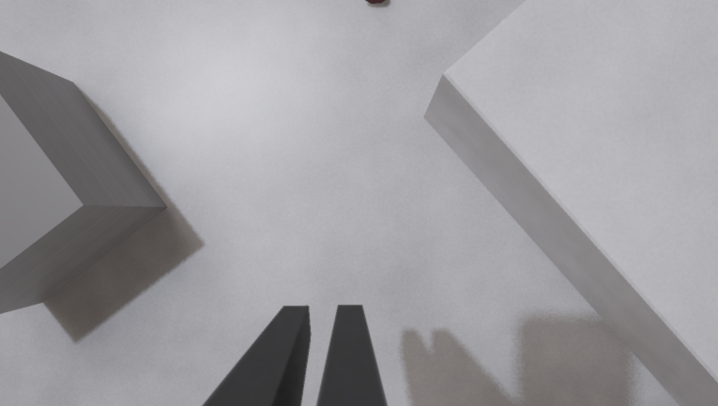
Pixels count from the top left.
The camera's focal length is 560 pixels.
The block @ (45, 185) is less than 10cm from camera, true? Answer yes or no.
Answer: no
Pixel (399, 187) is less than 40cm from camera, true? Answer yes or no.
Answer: yes
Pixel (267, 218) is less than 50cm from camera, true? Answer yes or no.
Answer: yes
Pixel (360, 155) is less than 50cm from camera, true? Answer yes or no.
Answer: yes
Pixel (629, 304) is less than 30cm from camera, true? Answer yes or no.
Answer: yes
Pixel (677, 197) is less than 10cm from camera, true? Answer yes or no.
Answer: no
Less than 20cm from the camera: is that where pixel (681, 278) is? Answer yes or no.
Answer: yes
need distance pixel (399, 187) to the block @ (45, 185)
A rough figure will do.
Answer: Roughly 12cm in a straight line.
